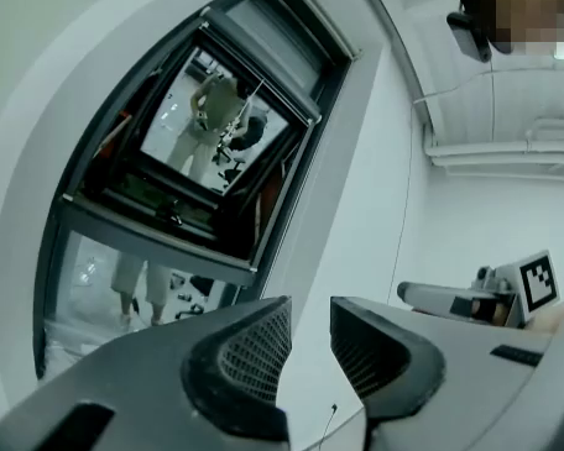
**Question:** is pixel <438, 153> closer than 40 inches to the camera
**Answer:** No.

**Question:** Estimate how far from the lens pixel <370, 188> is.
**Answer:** 782 millimetres.

